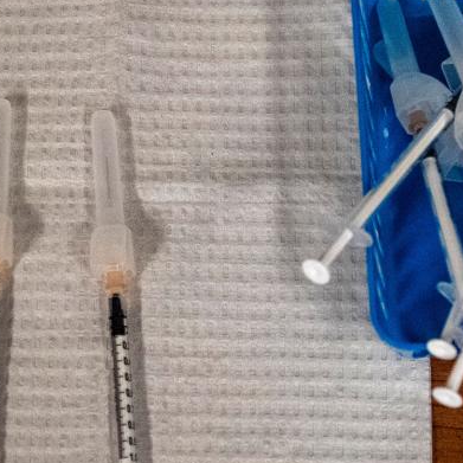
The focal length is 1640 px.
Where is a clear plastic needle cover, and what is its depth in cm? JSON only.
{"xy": [110, 210], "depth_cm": 56.4}
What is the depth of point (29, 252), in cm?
56.9
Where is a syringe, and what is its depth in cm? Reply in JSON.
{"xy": [117, 288], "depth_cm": 55.9}
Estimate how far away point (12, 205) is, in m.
0.573
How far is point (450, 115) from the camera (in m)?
0.527
